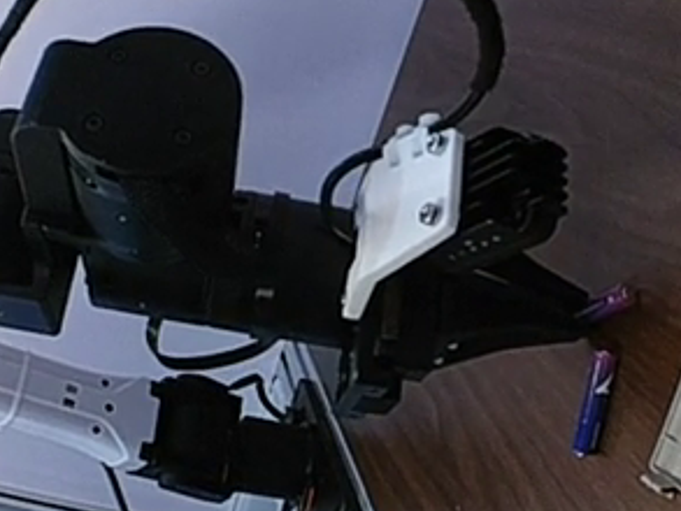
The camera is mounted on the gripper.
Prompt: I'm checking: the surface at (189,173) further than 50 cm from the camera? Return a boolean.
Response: false

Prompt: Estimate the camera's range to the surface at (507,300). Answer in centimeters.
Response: It's about 30.4 cm away.

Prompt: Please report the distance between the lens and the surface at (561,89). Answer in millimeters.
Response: It's about 404 mm away.

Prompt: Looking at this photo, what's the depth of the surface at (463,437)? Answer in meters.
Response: Estimated at 0.414 m.

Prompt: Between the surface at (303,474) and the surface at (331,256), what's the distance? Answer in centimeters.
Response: Just about 35.1 cm.

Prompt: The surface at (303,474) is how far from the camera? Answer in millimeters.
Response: Maybe 600 mm.

